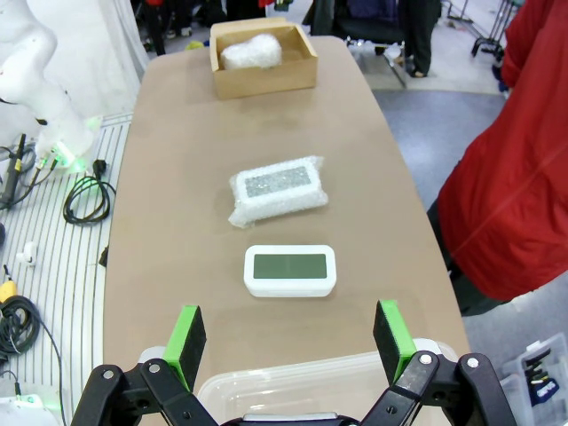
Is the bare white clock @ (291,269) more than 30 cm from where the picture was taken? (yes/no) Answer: Yes
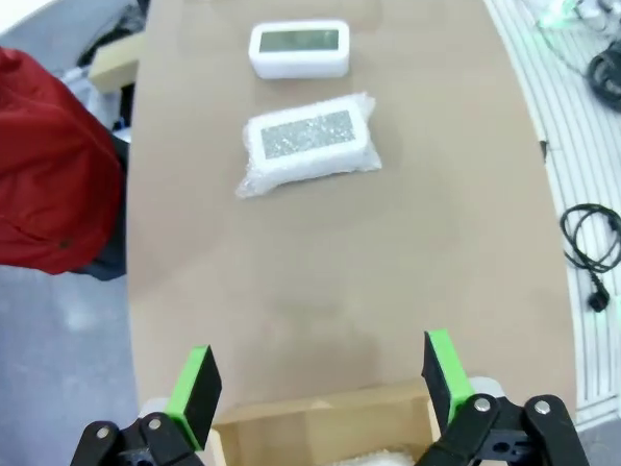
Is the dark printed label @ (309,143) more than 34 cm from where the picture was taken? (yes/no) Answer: Yes
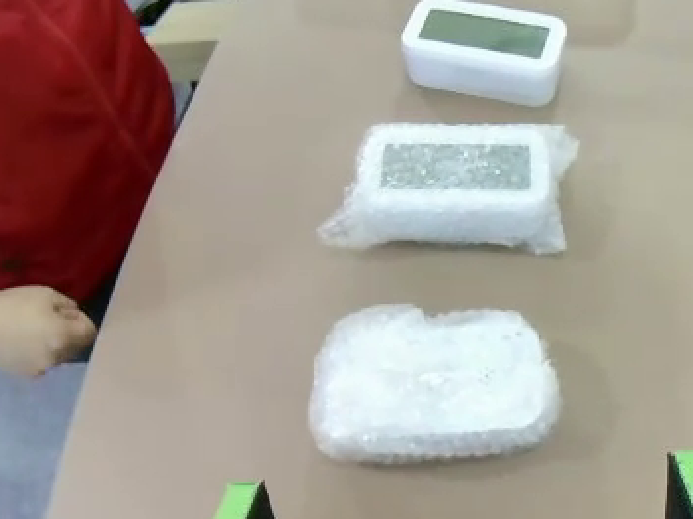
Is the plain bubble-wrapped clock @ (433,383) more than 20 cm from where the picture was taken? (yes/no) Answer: Yes
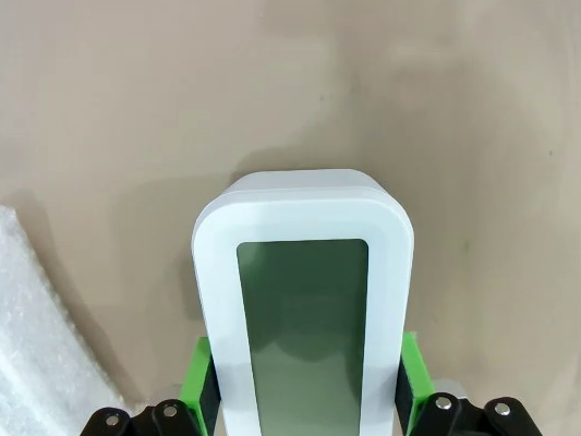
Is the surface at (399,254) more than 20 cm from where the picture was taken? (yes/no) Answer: No
